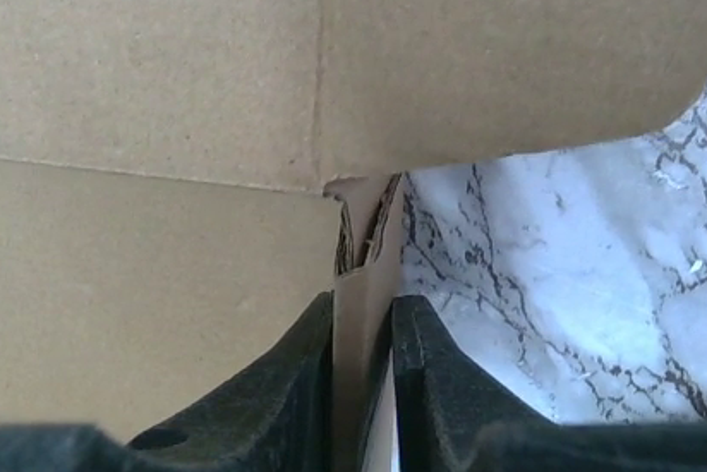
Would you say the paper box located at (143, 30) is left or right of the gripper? Left.
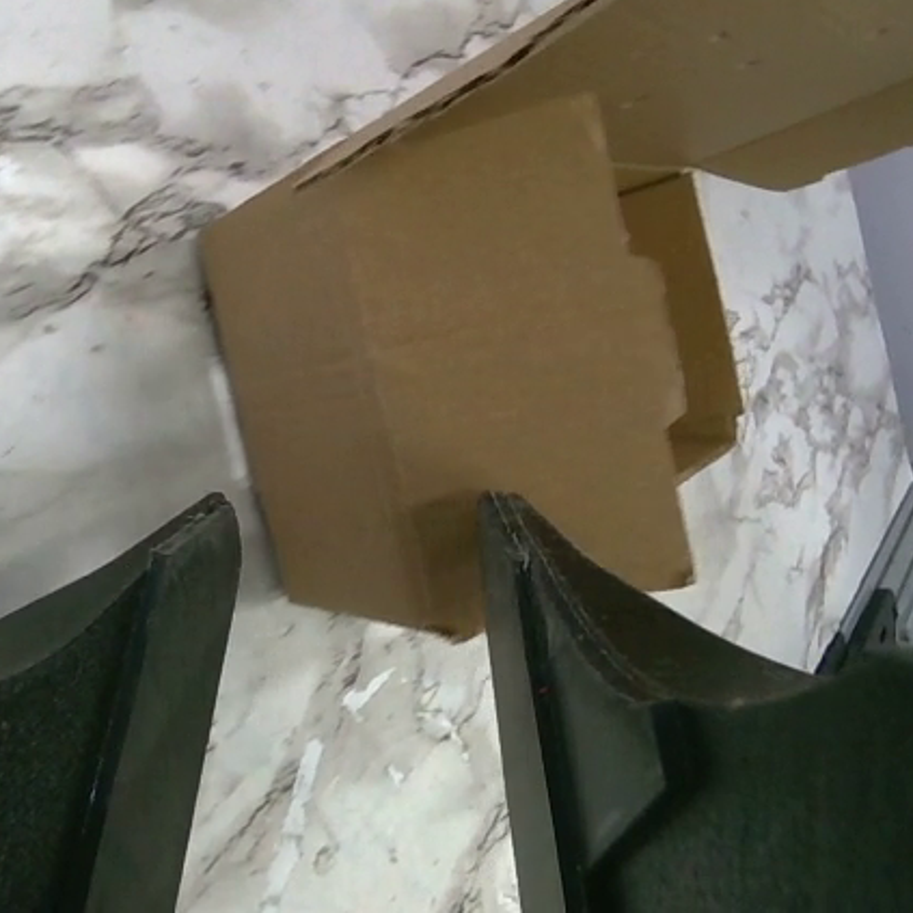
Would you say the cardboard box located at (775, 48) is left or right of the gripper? Right.
